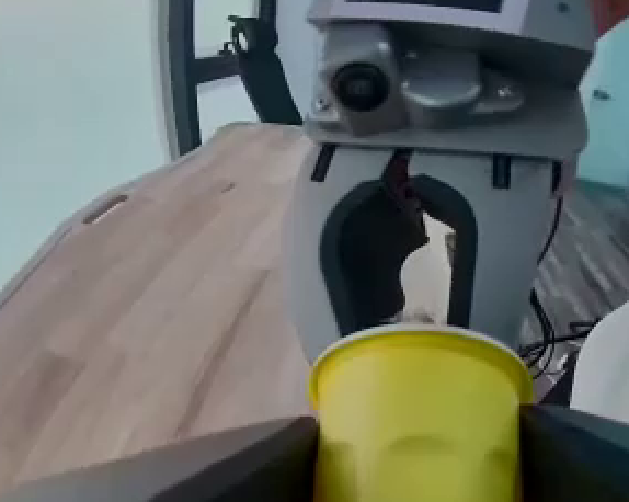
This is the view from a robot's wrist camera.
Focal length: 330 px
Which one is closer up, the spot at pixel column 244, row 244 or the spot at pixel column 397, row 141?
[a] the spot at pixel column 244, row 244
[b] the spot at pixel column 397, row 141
b
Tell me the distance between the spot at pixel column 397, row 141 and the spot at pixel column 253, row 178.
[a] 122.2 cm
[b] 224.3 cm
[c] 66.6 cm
c
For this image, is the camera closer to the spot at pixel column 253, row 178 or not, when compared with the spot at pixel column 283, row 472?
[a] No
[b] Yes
a
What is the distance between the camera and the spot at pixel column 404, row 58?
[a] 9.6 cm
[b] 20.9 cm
a
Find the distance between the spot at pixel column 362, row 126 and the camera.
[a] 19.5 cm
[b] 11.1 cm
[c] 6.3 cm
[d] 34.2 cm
b
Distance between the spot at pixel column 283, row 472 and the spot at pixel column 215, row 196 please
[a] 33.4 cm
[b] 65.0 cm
b
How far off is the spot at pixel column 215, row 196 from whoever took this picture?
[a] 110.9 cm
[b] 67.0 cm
b
